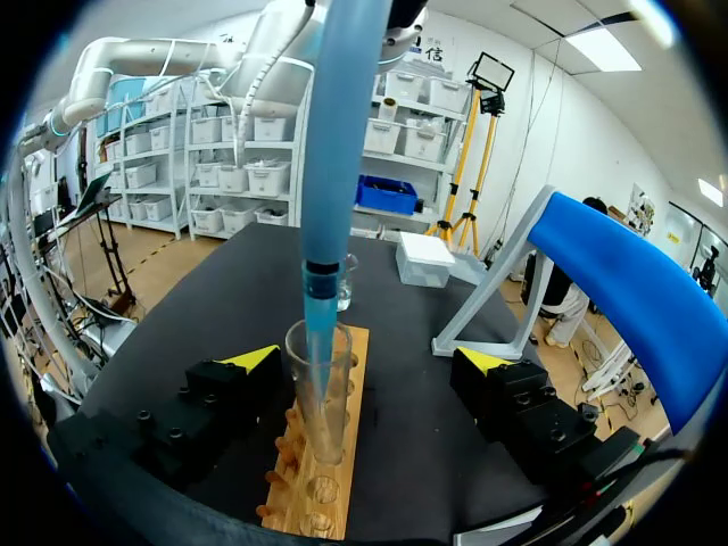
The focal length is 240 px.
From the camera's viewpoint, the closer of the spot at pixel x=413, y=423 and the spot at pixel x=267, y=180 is the spot at pixel x=413, y=423.
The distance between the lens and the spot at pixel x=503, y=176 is 2.03 metres.
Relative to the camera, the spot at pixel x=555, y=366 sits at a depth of 1.24 metres.
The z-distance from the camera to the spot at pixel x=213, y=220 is 1.83 metres.
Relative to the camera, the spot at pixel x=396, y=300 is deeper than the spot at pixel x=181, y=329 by 0.16 metres.
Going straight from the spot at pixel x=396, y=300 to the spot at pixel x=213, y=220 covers 2.08 metres.
